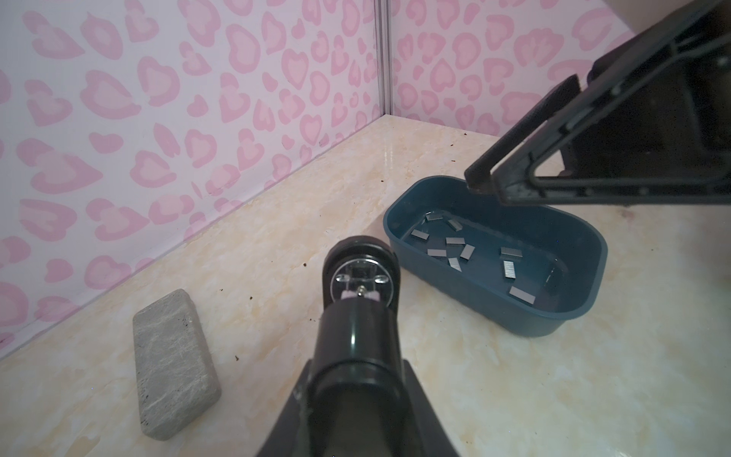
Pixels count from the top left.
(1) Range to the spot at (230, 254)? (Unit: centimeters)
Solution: 45.0 cm
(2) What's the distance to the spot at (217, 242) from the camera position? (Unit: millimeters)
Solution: 479 mm
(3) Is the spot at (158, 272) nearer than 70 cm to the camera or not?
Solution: yes
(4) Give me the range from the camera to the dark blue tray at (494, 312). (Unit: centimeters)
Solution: 29.0 cm
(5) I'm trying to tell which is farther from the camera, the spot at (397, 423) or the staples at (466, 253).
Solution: the staples at (466, 253)
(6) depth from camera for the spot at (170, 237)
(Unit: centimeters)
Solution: 50.2 cm
